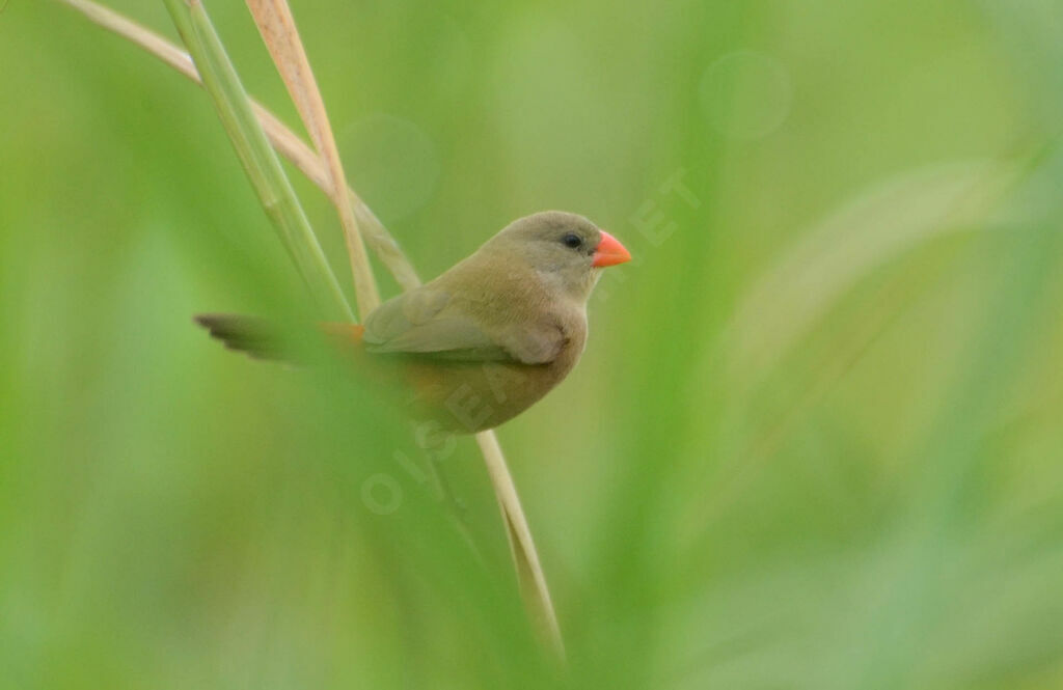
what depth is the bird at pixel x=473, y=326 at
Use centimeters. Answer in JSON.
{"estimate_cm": 45.9}

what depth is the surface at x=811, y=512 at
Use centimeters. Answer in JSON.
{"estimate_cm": 40.2}

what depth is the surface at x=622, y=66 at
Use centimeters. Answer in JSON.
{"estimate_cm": 66.5}

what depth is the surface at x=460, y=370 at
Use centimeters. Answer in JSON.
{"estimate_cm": 46.0}

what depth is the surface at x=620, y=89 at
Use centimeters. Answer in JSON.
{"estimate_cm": 65.0}

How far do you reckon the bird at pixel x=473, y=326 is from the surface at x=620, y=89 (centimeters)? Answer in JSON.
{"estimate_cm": 21.2}

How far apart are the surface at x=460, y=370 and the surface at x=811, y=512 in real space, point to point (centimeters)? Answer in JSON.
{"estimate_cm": 9.9}

